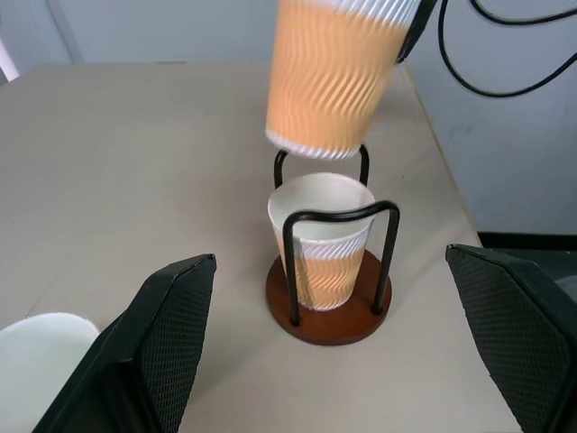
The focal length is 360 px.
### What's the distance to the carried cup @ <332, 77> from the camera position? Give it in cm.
17.5 centimetres

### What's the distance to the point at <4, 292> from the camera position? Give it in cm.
31.6 centimetres

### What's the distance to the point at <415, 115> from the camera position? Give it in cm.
48.3 centimetres

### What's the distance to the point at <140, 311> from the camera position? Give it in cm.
6.7 centimetres

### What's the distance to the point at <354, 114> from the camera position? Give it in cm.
19.0 centimetres

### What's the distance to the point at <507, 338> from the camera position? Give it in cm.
7.4 centimetres

